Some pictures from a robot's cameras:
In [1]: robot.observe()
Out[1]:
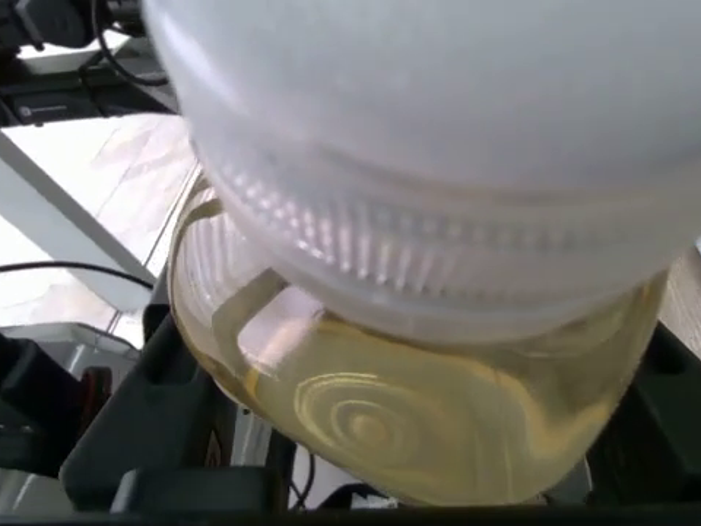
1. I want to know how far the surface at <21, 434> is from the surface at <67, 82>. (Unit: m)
0.291 m
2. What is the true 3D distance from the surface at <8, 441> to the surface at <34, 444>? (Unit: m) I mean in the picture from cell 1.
0.031 m
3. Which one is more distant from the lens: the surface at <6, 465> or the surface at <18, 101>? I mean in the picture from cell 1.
the surface at <18, 101>
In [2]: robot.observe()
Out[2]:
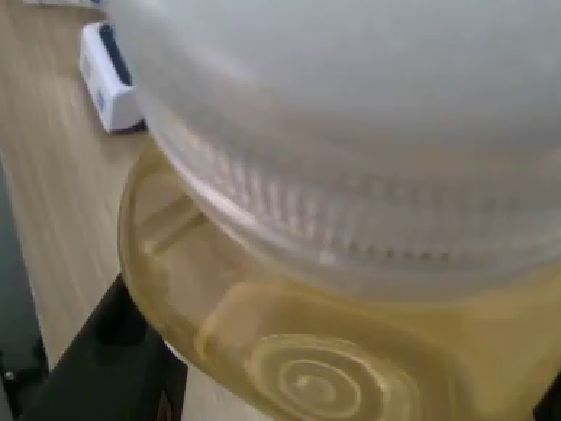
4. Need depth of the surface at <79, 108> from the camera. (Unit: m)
0.479 m
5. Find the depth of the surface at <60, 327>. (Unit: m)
0.359 m
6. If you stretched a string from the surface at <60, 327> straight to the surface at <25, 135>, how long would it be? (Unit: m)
0.189 m
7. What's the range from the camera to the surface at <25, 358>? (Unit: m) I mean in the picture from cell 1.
0.315 m
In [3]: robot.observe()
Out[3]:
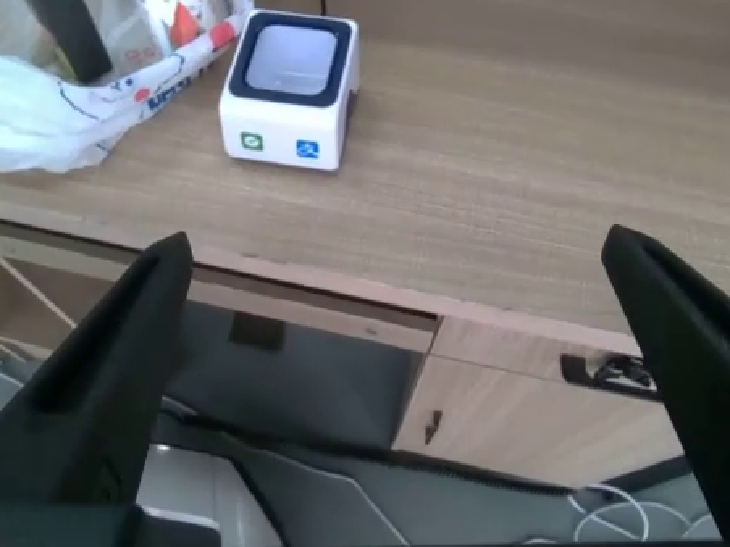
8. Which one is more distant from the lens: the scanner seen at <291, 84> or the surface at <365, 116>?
the surface at <365, 116>
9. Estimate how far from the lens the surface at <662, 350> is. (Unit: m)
0.101 m
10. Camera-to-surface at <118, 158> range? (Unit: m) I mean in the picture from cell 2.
0.459 m
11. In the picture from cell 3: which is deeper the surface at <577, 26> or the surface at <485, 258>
the surface at <577, 26>
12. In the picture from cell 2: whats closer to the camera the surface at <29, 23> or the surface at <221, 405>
the surface at <221, 405>
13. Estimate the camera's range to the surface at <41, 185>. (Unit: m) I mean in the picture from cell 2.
0.420 m
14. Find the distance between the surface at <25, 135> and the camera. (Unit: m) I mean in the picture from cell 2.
0.443 m
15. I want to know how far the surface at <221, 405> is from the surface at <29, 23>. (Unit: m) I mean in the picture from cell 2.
0.445 m
